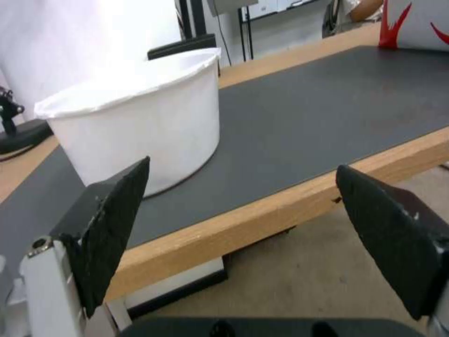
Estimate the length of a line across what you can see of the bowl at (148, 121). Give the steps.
True size: about 18.7 cm
Edges: (71, 161), (217, 86)
Apparent size = sqrt((217 - 71)^2 + (161 - 86)^2) = 164 px
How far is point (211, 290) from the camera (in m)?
1.123
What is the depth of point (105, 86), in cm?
37.3
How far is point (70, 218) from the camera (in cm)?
8.2
